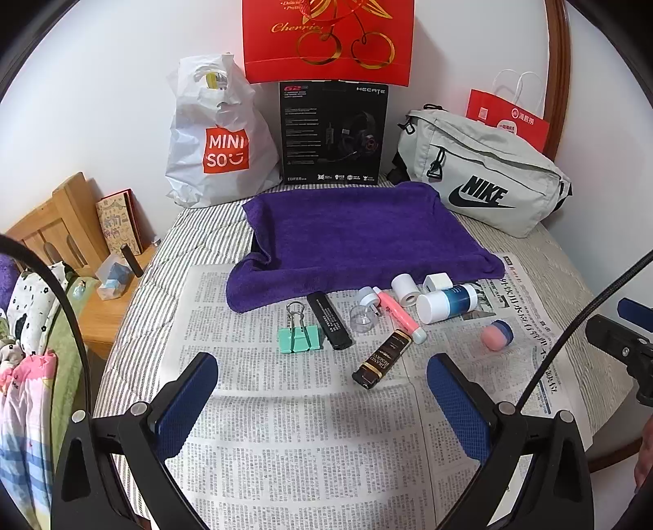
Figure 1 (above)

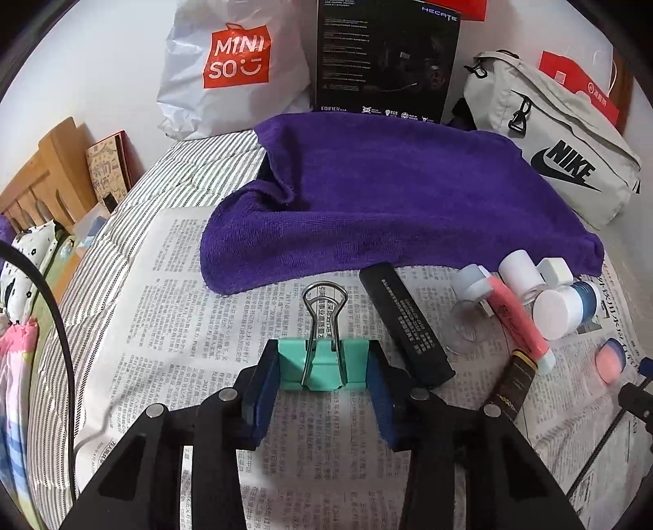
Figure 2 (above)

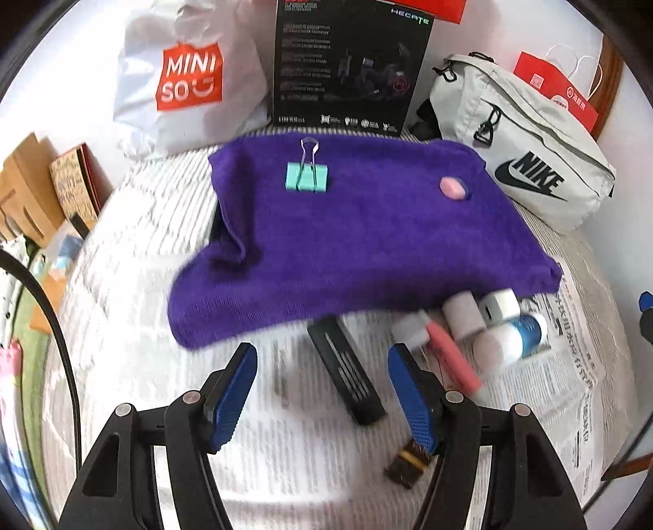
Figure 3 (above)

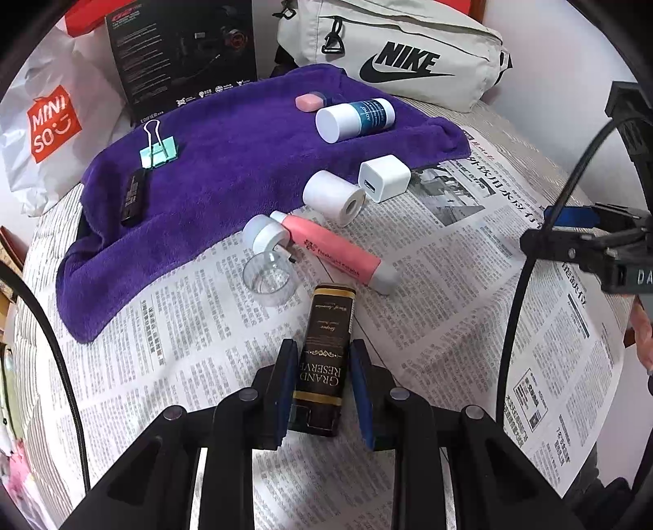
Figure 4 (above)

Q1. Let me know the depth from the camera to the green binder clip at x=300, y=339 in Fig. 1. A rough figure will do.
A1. approximately 0.26 metres

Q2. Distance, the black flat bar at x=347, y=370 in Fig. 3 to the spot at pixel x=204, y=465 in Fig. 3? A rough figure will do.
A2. approximately 0.12 metres

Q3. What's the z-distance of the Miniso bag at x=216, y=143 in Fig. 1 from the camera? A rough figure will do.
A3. approximately 0.36 metres

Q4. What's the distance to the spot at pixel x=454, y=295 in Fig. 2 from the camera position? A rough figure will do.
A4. approximately 0.15 metres

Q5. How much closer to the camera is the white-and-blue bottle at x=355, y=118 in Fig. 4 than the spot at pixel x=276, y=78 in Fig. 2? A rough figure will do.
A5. 0.06 metres

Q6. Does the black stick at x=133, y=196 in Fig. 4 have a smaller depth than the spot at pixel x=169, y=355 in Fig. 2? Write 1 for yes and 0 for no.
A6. 0

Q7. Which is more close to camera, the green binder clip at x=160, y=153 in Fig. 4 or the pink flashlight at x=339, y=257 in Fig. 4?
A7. the pink flashlight

